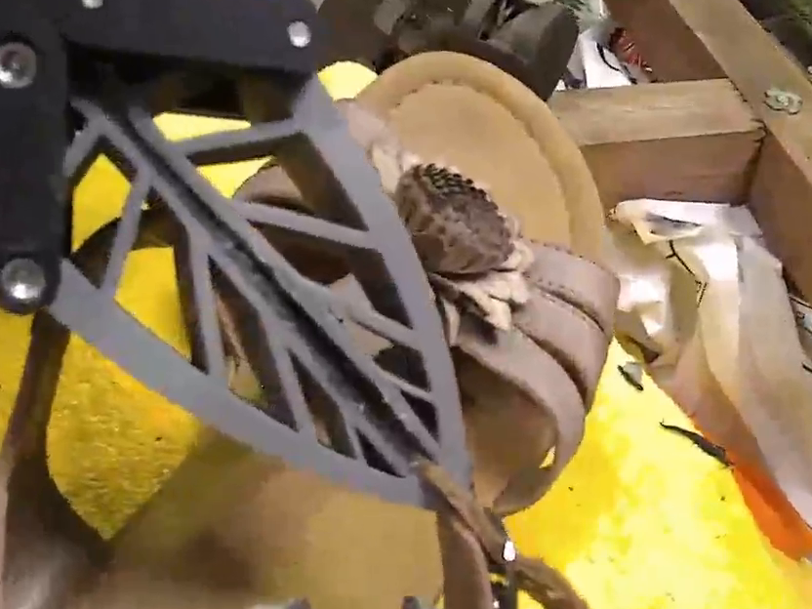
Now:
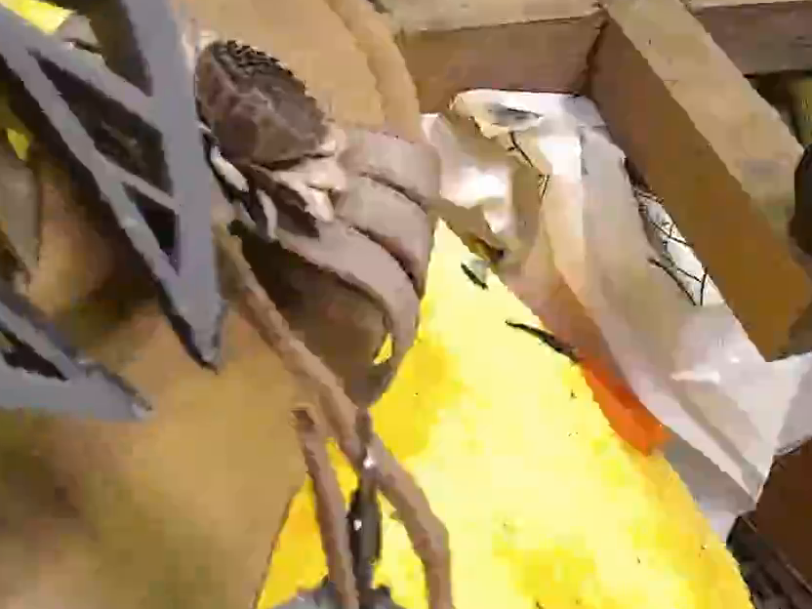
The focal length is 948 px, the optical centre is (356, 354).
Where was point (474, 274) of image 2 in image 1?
[631, 376]
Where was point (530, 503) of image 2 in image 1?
[679, 600]
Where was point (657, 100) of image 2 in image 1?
out of view
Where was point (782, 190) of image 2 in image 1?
out of view
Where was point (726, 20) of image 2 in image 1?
out of view
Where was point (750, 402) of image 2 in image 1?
out of view
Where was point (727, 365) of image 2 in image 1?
out of view
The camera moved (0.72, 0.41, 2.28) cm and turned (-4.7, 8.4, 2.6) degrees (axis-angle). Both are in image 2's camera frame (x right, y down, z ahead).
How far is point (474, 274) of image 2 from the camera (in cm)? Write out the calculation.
Same point in image 1: (631, 376)
Lens distortion: small
Without the rotation = (631, 376) rotated by (4.7, -8.4, -2.6) degrees = (485, 290)
Parallax in y = 290 - 274 = 16 px
Pixels from centre = 290 - 354 = -64 px
Depth = (focal length × move down - pixels from centre × move ahead) / parallax = (948 × 0.41 - (-64) × 2.28) / 16 = (388.68 - (-145.92)) / 16 = 534.6 / 16 = 33.4 cm
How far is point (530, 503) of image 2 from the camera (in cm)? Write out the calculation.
Same point in image 1: (679, 600)
Lens distortion: small
Without the rotation = (679, 600) rotated by (4.7, -8.4, -2.6) degrees = (535, 500)
Parallax in x = 535 - 530 = 5 px, too small to triangulate
Depth ≈ 26.9 cm
